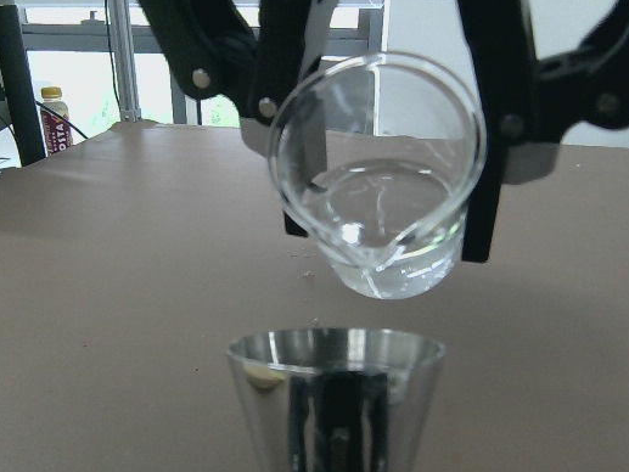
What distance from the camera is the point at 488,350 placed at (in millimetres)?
440

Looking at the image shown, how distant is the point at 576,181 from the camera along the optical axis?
2.783ft

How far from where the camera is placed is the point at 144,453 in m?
0.330

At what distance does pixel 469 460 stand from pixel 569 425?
0.263 feet

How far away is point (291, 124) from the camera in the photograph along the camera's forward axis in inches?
5.77

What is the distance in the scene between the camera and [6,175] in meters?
0.818

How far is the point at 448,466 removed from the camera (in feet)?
1.080

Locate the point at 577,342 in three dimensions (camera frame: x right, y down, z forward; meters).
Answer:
(0.207, 0.084, 0.455)

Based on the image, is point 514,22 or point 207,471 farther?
point 207,471

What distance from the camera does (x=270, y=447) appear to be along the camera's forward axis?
5.98 inches

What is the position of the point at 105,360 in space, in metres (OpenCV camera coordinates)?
(-0.156, 0.093, 0.412)

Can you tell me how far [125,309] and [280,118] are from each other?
38.0cm

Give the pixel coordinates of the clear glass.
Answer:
[380,243]

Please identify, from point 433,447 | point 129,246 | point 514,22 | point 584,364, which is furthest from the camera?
point 129,246

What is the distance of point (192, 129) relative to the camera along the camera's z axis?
1.122m

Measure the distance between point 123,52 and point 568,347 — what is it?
98.0 centimetres

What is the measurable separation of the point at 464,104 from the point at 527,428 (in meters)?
0.287

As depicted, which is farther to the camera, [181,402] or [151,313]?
[151,313]
